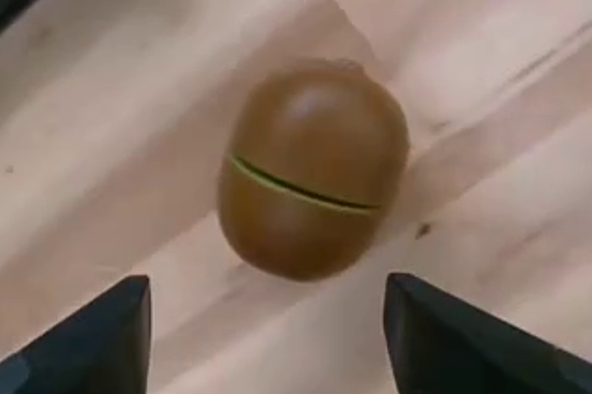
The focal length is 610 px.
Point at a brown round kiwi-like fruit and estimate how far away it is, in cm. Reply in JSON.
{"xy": [321, 138], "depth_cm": 16.2}
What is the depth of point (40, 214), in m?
0.228
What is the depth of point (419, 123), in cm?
19.9
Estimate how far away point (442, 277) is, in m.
0.206
